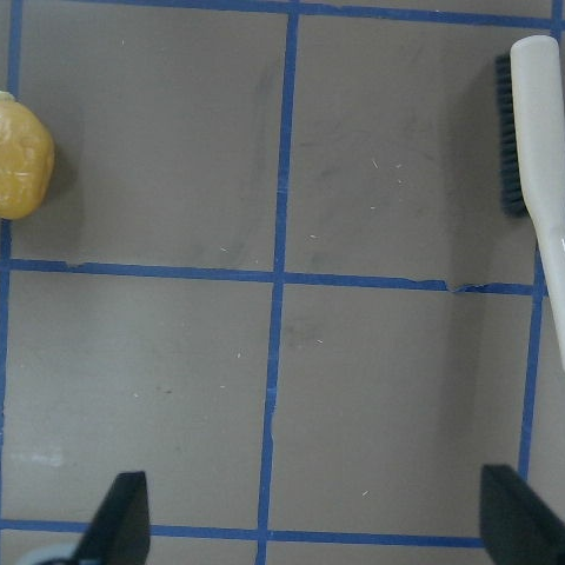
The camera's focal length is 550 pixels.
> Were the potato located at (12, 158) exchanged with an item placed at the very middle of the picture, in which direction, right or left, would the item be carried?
left
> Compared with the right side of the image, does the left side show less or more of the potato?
more
